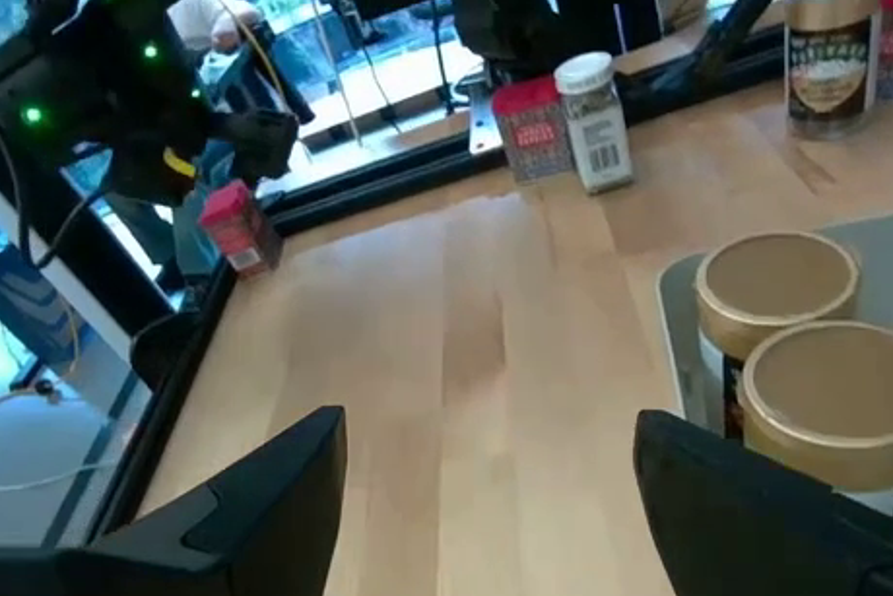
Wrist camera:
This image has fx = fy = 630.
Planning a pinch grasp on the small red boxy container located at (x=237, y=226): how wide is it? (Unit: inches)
2.2 inches wide.
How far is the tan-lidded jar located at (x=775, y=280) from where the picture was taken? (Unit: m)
It's roughly 0.251 meters from the lens.
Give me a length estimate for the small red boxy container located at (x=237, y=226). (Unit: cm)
About 9.4 centimeters, I think.
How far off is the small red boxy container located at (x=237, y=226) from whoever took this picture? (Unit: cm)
Roughly 63.5 centimeters from the viewpoint.
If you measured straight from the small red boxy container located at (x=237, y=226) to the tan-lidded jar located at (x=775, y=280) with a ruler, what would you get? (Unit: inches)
I get 20.1 inches.
